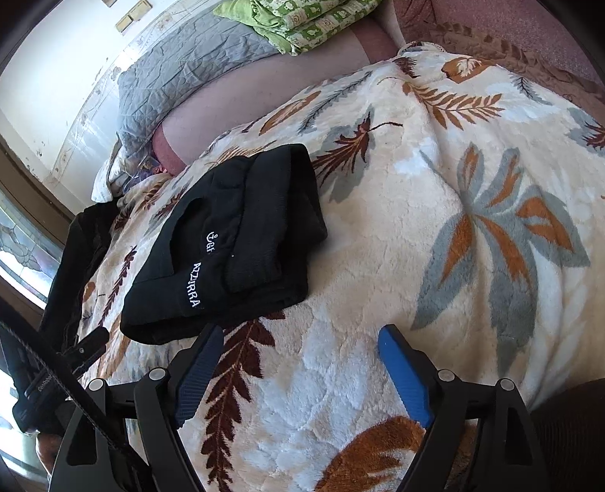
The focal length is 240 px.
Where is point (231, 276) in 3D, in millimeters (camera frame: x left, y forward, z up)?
(42, 136, -18)

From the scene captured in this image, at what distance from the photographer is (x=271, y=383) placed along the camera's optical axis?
0.400 ft

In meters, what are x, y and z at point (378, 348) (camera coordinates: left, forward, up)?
(-0.039, 0.108, -0.051)

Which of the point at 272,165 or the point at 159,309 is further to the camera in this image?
the point at 272,165

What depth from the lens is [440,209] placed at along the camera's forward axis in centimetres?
12.9

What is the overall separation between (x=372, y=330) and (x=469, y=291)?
0.056 meters

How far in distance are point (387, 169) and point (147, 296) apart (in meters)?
0.222

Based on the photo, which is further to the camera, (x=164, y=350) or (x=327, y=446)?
(x=164, y=350)

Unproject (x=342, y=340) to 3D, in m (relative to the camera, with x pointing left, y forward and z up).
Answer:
(-0.022, 0.120, -0.051)

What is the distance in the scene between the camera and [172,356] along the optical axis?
0.170 m

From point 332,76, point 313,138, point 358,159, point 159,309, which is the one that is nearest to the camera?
point 159,309

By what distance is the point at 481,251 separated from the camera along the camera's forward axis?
0.342 ft

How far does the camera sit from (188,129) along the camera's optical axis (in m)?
0.578

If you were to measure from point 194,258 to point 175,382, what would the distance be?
114 mm

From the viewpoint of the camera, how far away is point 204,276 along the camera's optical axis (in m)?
0.139

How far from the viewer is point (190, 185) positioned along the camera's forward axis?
438 millimetres

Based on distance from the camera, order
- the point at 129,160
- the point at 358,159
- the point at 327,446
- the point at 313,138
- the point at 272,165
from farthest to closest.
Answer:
the point at 129,160 > the point at 313,138 > the point at 358,159 > the point at 272,165 > the point at 327,446

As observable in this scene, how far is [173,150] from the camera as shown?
2.010 feet

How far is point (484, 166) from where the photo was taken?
13.3 centimetres

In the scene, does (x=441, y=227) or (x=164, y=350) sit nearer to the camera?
(x=441, y=227)

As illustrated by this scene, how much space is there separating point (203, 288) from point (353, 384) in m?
0.104

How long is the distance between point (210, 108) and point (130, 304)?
592 millimetres

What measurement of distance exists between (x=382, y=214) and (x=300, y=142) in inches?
7.62
